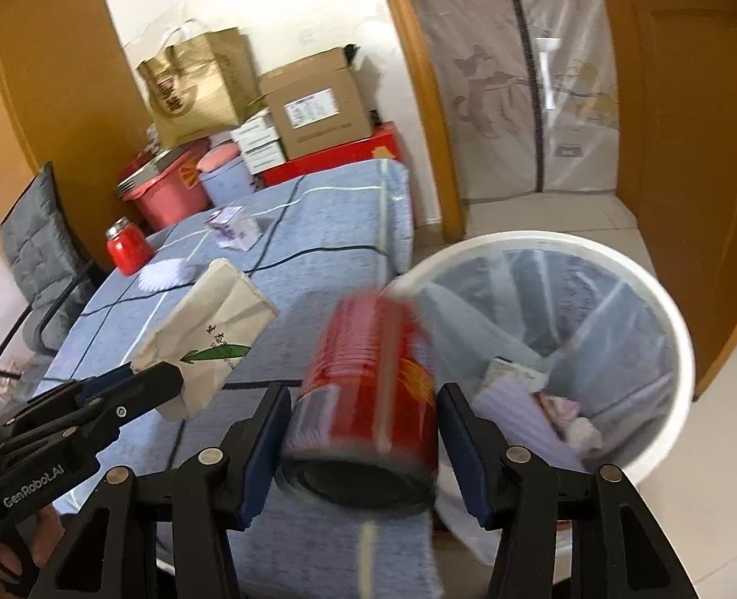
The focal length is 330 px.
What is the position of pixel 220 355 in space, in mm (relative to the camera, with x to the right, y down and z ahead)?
(-81, 30, 168)

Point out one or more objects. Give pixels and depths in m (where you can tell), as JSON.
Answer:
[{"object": "red can", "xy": [374, 387], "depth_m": 0.098}, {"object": "white bin", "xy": [675, 334]}]

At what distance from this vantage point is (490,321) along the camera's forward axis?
329 mm

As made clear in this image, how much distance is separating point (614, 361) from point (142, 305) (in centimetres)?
58.6

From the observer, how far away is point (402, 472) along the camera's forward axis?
83 mm

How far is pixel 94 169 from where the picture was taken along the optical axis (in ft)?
2.349

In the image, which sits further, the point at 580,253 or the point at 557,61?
the point at 557,61

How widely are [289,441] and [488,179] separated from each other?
1.420 meters

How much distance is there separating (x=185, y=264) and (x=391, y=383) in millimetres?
389

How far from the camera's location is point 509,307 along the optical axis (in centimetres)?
32.0

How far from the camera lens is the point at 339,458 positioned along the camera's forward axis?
8.3cm

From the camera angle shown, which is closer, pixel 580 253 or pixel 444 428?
pixel 444 428

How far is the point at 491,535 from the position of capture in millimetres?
162

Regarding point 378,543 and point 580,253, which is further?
point 580,253

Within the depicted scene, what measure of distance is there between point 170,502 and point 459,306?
28.8cm

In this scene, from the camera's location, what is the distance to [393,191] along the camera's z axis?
1.508 feet

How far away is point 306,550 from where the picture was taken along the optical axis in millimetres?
144

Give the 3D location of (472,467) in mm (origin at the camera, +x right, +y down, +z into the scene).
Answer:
(27, 43, 75)
